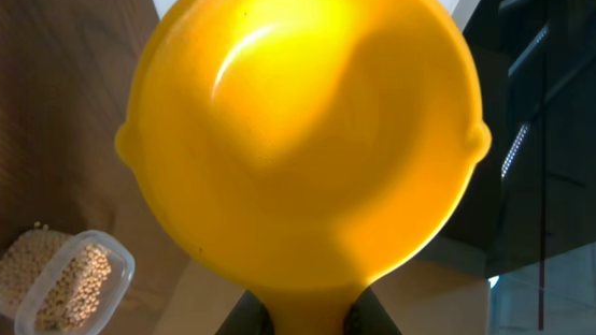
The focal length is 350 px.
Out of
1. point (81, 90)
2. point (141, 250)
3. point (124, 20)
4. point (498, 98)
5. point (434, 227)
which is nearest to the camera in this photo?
point (434, 227)

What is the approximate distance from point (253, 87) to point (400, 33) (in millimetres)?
38

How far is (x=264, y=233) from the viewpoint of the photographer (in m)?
0.086

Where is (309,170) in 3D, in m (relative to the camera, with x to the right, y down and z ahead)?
(0.003, 0.001, 0.092)

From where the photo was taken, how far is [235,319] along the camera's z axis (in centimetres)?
6.7

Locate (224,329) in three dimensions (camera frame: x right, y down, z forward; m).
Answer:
(-0.013, 0.029, 0.064)

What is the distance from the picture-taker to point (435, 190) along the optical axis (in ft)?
0.251

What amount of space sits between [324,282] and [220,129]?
45mm

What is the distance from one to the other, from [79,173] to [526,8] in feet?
11.014

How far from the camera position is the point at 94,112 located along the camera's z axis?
428 millimetres

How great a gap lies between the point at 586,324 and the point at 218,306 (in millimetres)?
2629

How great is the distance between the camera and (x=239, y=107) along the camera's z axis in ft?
0.297

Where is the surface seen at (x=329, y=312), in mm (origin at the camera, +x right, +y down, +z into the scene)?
(7, 32, 75)

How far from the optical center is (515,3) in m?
2.796

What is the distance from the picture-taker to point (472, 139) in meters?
0.070

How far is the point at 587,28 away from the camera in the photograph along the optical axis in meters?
2.304

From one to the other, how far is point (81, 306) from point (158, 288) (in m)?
0.401

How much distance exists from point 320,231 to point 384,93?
1.50 inches

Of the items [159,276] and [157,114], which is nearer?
[157,114]

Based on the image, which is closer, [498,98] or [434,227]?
[434,227]

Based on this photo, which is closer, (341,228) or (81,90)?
(341,228)

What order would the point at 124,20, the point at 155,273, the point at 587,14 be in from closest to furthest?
the point at 124,20 → the point at 155,273 → the point at 587,14

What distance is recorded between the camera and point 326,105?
0.090 m
